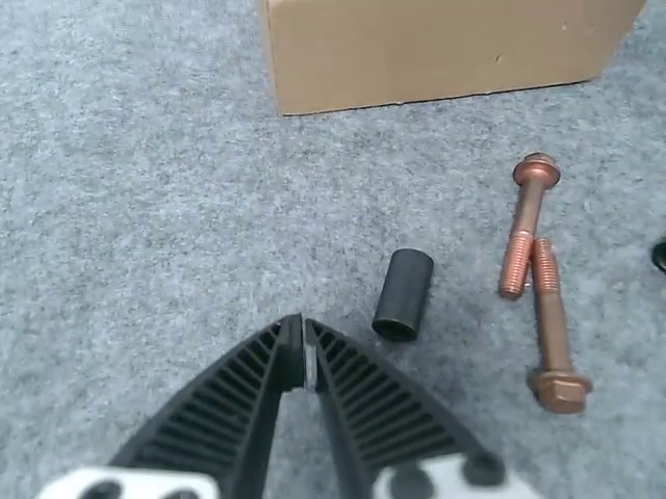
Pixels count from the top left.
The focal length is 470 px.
closer one? the spot at pixel column 625, row 81 / the loose black sleeve @ column 405, row 294
The loose black sleeve @ column 405, row 294
Which is the closer of the two, the spot at pixel column 130, row 294 or the spot at pixel column 614, row 148?
The spot at pixel column 130, row 294
How much distance lies between the spot at pixel column 496, row 261 and the spot at pixel column 625, row 81, point to point (cm)?
About 15.9 cm
From the camera, how far is the spot at pixel column 620, row 297 (cm)?
About 19.9 cm
What's the depth to the spot at pixel column 496, row 261 (cm)?
About 20.8 cm
which is nearer, the spot at pixel column 302, row 57 or the spot at pixel column 164, row 77
The spot at pixel column 302, row 57
